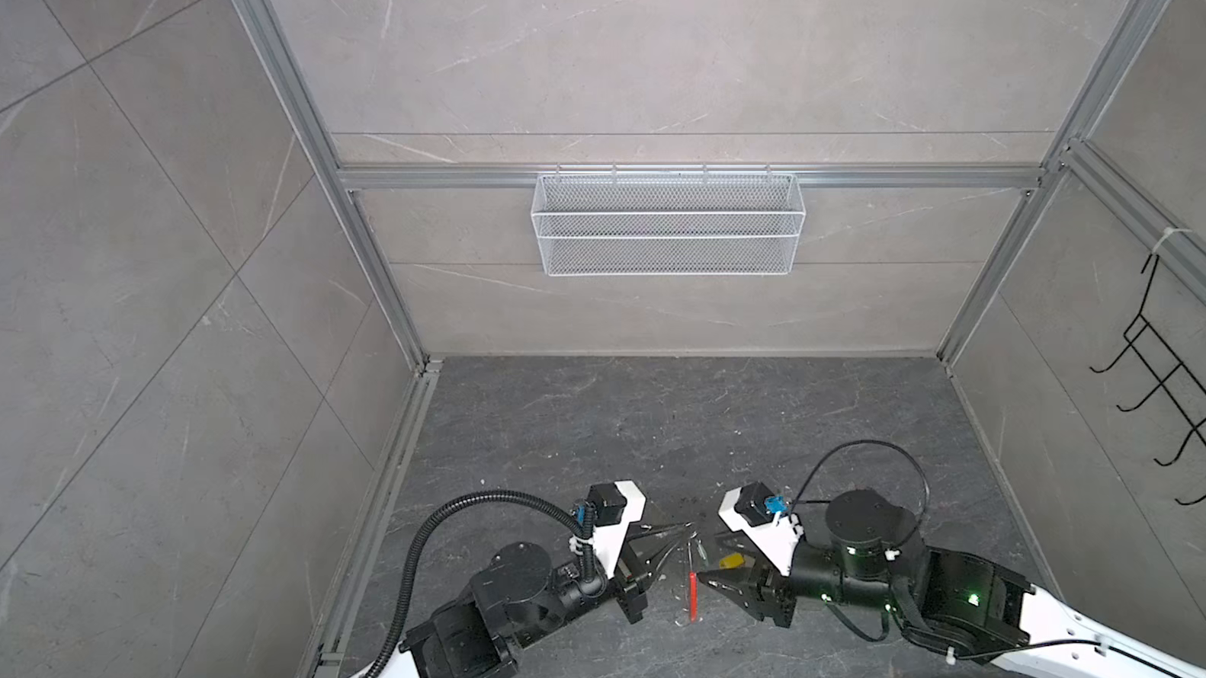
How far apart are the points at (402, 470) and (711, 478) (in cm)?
58.6
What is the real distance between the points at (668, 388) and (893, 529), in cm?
75.6
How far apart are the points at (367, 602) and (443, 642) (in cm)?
48.5
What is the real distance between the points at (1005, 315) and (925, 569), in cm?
78.6
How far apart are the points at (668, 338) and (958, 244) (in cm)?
59.5
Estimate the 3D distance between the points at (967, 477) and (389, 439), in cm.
114.7
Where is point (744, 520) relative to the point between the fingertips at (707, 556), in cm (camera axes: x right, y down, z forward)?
2.8, -6.0, -9.4
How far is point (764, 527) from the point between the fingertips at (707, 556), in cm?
12.7
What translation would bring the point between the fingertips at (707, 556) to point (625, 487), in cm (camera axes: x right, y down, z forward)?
-8.6, -9.1, -9.2
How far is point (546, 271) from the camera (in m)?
0.956
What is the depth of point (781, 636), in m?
0.854
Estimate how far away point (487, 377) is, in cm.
119.5
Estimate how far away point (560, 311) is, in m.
1.168
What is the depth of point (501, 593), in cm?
46.9
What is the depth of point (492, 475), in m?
1.034
